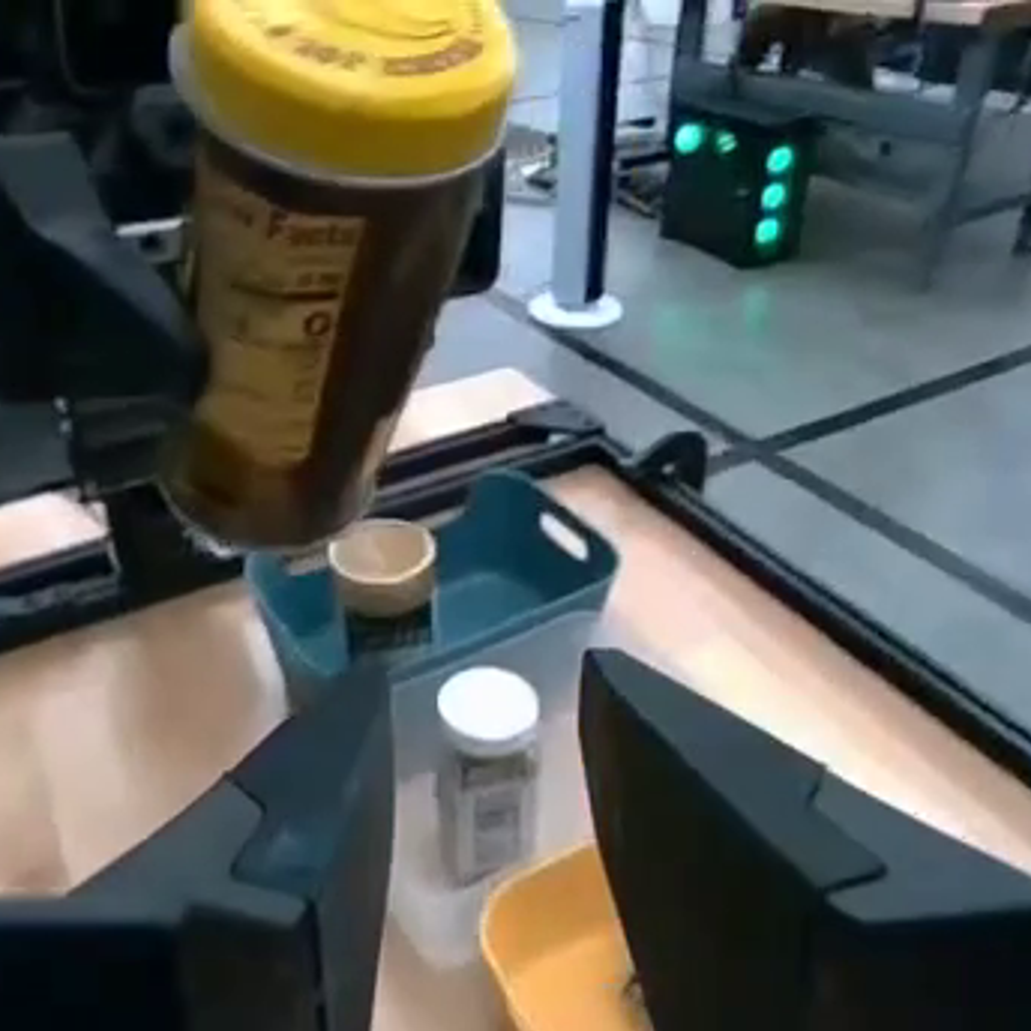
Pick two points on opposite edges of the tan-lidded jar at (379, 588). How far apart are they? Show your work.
True size ~ 5.2 cm
Edge pixels: (337, 588), (433, 588)
Size in the image = 433 - 337 = 96 px
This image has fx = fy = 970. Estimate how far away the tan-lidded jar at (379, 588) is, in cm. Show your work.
Distance from the camera = focal length * true size / size in the image = 970 * 5.2 / 96 = 52.5 cm
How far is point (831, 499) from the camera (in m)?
2.41
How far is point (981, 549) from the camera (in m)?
2.21
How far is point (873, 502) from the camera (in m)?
2.40
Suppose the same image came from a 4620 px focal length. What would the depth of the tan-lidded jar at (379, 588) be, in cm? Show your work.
Distance from the camera = focal length * true size / size in the image = 4620 * 5.2 / 96 = 250.2 cm
